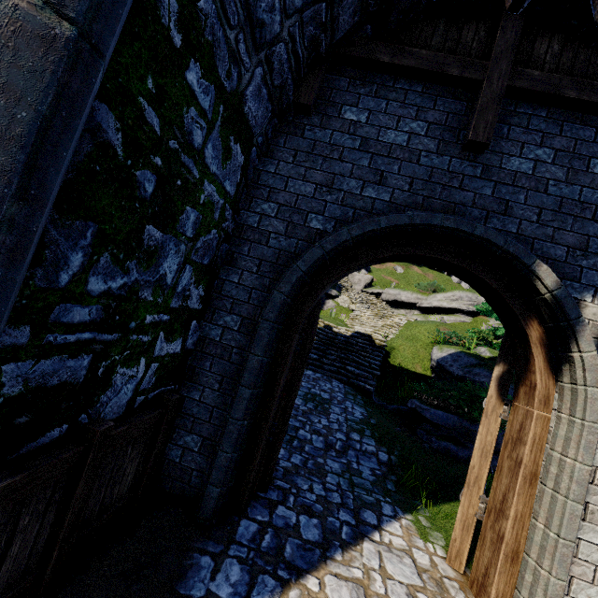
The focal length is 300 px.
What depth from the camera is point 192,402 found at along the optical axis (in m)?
3.56

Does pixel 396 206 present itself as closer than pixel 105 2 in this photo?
No

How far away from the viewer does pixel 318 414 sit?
7645mm

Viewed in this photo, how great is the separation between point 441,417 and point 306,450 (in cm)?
475

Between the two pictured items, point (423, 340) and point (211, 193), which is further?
point (423, 340)

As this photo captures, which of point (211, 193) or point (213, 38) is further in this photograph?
point (211, 193)

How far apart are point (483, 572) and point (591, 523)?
47.9 inches

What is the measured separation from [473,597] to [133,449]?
3991 millimetres

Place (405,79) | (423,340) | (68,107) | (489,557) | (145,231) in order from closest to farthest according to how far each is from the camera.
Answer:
(68,107) → (145,231) → (489,557) → (405,79) → (423,340)

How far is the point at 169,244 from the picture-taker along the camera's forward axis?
2525 millimetres

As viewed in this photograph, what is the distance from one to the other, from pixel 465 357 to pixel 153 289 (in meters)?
12.7

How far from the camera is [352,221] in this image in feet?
11.9

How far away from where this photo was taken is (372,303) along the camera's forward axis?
2412 centimetres

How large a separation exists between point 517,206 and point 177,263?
3.78 meters

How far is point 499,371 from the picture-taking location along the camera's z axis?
3.88 m

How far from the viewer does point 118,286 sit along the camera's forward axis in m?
2.09

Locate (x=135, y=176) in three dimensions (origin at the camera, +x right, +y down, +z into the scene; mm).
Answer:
(-1067, -799, 1945)

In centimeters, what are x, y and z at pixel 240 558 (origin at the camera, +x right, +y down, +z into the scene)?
(-56, 248, 287)

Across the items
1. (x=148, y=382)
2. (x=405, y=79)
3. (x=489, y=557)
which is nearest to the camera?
(x=148, y=382)

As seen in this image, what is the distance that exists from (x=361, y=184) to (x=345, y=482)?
185 inches

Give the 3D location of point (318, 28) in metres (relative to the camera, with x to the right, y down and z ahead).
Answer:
(0.21, -2.93, 3.24)

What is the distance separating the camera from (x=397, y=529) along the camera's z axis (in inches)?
163

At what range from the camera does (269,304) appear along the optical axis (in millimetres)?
3332
